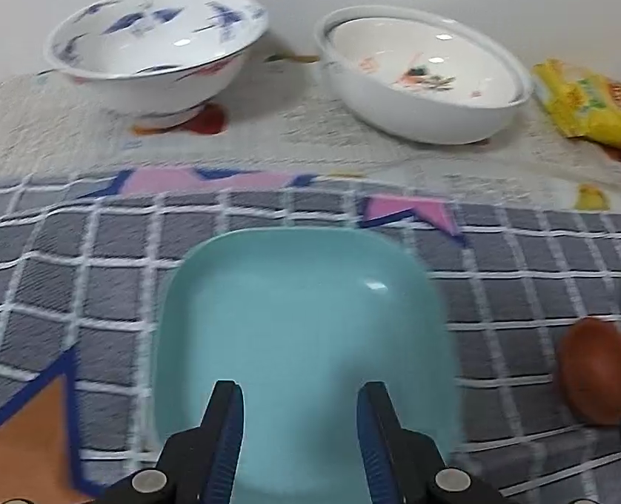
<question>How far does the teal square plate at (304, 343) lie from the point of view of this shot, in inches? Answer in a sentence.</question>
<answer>In camera coordinates, the teal square plate at (304, 343) has a depth of 9.3 in.</answer>
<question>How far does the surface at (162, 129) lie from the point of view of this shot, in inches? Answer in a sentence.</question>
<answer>In camera coordinates, the surface at (162, 129) has a depth of 14.3 in.</answer>
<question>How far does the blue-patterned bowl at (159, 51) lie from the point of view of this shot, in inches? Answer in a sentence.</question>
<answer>In camera coordinates, the blue-patterned bowl at (159, 51) has a depth of 15.6 in.</answer>
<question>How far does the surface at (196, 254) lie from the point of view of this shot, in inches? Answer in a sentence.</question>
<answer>In camera coordinates, the surface at (196, 254) has a depth of 9.1 in.</answer>
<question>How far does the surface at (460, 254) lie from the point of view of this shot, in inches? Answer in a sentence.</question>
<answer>In camera coordinates, the surface at (460, 254) has a depth of 12.2 in.</answer>
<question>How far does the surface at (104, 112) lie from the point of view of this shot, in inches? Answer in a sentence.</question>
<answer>In camera coordinates, the surface at (104, 112) has a depth of 14.6 in.</answer>
